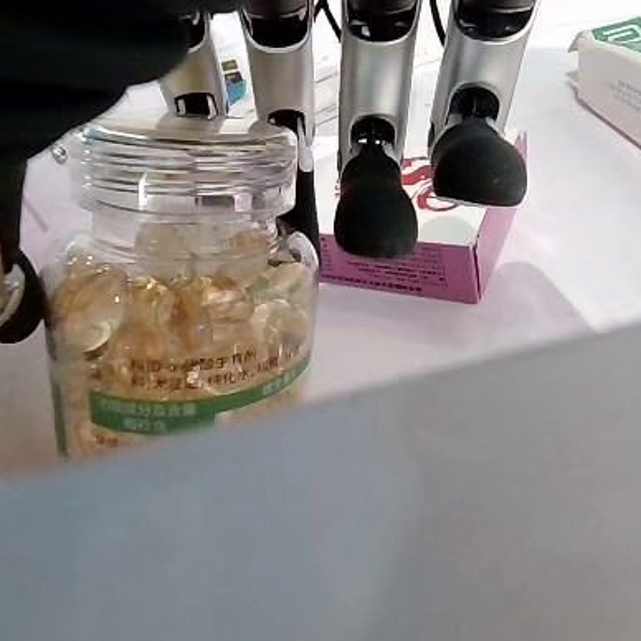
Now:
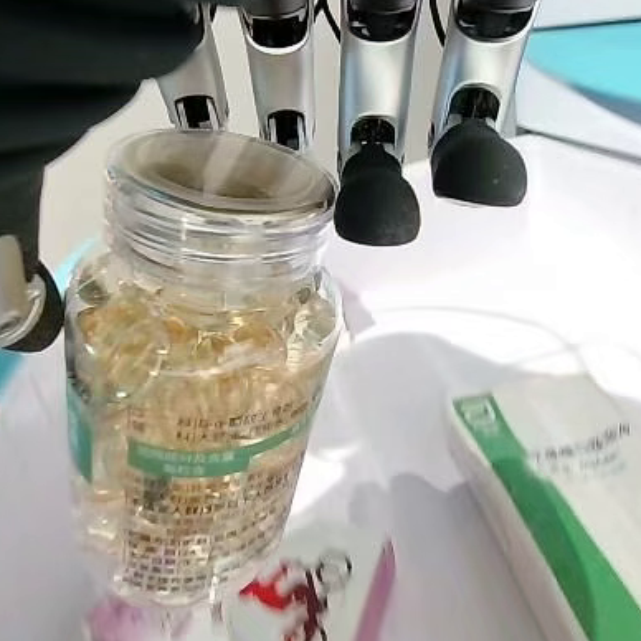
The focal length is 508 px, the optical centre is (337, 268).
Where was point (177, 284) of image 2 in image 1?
moved
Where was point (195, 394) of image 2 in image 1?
moved
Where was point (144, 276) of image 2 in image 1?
moved
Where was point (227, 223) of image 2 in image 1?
moved
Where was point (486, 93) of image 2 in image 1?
on the gripper
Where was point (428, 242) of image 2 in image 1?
out of view
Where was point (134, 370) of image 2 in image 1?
moved
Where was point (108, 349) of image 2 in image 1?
moved
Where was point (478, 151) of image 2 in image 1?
on the gripper
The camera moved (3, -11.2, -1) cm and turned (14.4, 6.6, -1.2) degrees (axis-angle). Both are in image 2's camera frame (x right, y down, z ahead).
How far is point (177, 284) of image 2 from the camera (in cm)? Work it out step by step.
Same point in image 1: it moved, so can't triangulate
Estimated depth ≈ 8.4 cm
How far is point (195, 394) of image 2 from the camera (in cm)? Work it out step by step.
Same point in image 1: it moved, so can't triangulate
Estimated depth ≈ 8.3 cm
